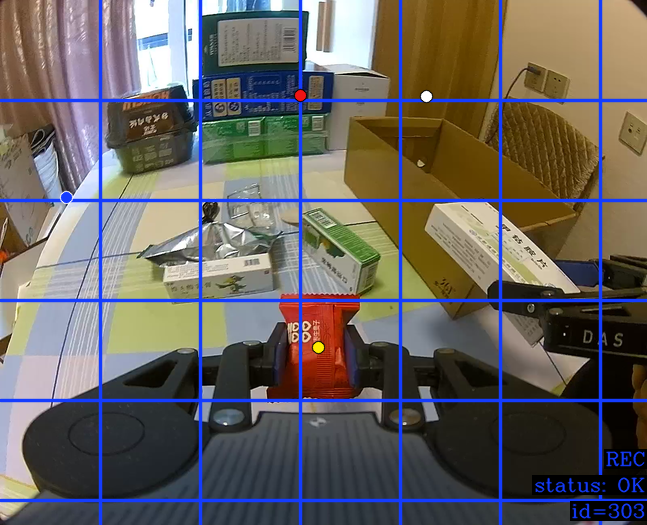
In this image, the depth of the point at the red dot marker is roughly 53.5 cm.
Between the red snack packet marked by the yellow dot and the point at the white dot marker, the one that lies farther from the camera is the point at the white dot marker.
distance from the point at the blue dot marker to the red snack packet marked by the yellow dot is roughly 184.5 cm
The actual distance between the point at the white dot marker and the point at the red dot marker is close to 49.1 cm.
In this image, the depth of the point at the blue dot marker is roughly 124.4 cm.
